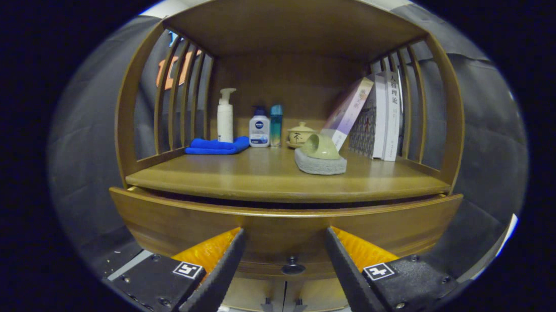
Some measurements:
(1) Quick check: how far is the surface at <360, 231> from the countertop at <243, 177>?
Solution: 0.160 m
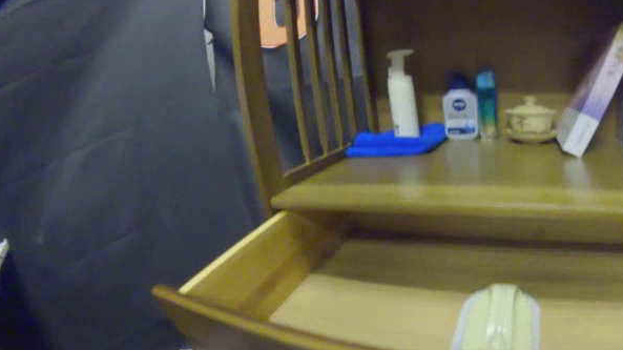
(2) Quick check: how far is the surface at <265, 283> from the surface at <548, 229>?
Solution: 0.360 m
